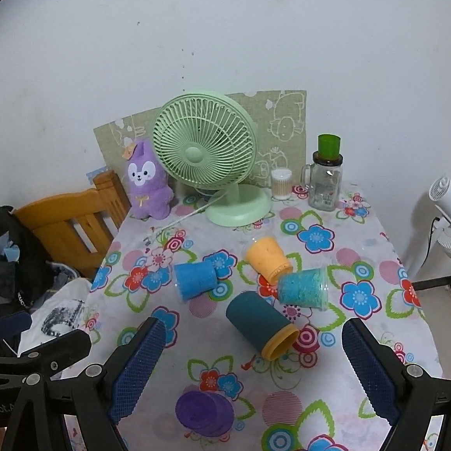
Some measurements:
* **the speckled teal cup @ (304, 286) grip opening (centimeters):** 8.0
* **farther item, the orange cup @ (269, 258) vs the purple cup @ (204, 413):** orange cup
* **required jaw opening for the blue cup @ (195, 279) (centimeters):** 7.3
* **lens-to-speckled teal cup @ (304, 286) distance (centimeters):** 36.7
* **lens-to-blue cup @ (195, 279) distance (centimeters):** 40.7
